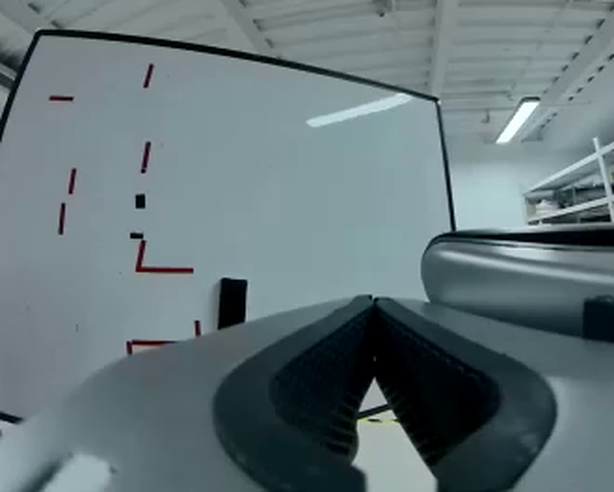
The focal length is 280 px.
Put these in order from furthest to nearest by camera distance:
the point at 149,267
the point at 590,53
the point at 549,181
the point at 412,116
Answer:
the point at 549,181, the point at 590,53, the point at 412,116, the point at 149,267

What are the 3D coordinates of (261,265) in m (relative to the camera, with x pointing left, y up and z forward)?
(0.096, -0.042, 0.620)

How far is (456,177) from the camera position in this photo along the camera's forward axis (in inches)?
127.61

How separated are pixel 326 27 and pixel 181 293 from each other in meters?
2.139

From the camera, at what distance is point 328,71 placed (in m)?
0.656

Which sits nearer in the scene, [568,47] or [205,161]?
[205,161]

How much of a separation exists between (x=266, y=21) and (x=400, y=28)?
1.069m

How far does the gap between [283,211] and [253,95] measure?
285mm

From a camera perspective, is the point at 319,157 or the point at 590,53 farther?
the point at 590,53

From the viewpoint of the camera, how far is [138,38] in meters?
0.533

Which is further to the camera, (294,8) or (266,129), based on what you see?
(294,8)

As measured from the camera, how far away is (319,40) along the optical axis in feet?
6.279

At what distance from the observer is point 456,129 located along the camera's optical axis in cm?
308.2

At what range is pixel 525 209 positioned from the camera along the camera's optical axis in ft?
9.442

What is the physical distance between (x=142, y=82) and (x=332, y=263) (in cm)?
59.8

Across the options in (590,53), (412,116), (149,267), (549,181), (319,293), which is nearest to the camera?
(149,267)

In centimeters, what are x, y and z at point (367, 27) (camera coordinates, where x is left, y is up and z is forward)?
(-40.4, 166.9, 169.2)

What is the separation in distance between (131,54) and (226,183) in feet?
1.281

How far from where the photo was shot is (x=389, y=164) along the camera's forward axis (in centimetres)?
70.1

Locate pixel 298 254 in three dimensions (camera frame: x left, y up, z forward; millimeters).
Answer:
(19, -19, 638)

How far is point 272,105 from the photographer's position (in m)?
0.622

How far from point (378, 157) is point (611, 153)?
247.9cm

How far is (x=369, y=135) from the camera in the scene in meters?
0.687
